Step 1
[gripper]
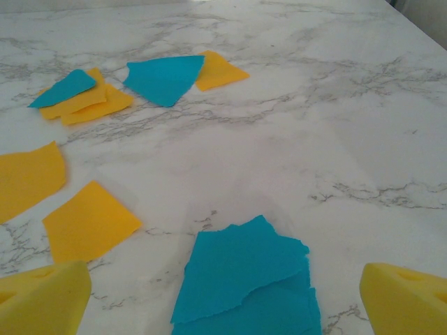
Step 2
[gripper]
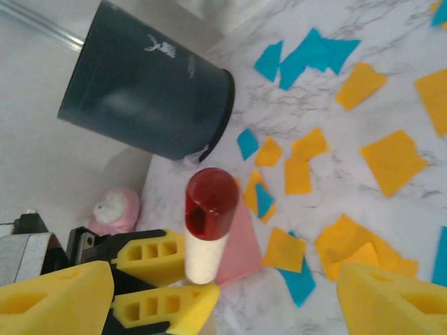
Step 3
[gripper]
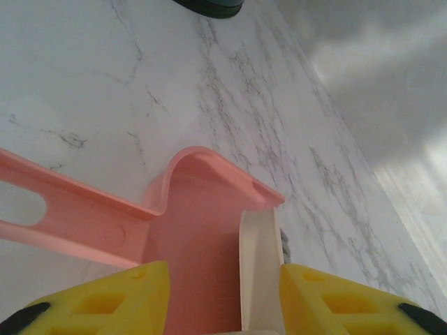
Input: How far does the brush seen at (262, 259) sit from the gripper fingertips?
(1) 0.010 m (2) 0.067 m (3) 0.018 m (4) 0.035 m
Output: 2
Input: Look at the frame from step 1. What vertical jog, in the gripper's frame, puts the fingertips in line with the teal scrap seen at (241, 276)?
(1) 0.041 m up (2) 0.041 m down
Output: 2
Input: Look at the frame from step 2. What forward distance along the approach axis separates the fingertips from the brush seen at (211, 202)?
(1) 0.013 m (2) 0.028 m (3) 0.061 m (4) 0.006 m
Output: 2
